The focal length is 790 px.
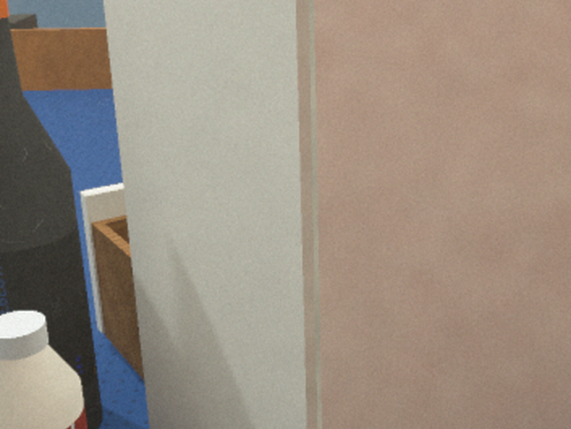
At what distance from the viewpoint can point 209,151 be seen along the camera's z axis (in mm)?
370

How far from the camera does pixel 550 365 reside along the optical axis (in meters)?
0.43

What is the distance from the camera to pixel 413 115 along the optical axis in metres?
0.32

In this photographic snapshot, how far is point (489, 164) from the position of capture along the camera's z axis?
0.35 metres

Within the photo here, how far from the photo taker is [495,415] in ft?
1.35

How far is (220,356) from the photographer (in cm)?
41.2

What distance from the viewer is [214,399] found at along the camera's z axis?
0.43 m
